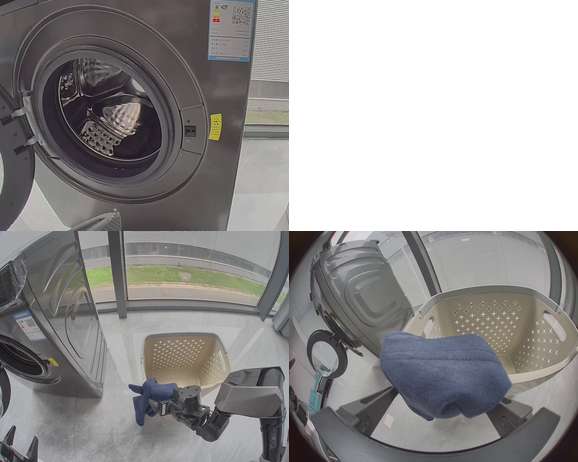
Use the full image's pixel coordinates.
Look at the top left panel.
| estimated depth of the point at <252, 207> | 0.639m. |
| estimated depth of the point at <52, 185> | 0.570m. |
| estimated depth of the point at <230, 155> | 0.348m. |
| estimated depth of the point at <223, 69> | 0.279m. |
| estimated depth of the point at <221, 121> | 0.320m. |
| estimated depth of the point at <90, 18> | 0.317m. |
